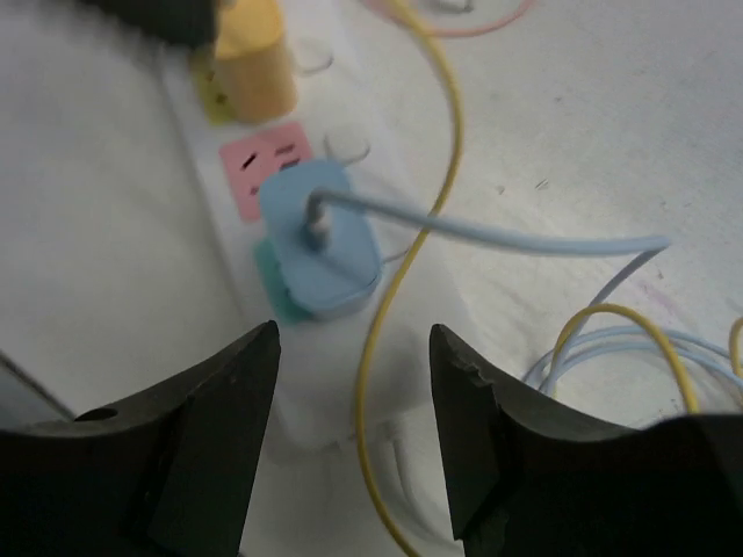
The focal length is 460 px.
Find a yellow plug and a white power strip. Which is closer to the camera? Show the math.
Yellow plug: pixel (251, 52), depth ≈ 14.2 cm
White power strip: pixel (337, 124), depth ≈ 18.6 cm
Comparison: 14.2 < 18.6
Answer: yellow plug
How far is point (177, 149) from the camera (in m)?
0.20
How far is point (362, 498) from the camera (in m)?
0.18
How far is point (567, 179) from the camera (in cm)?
20.9
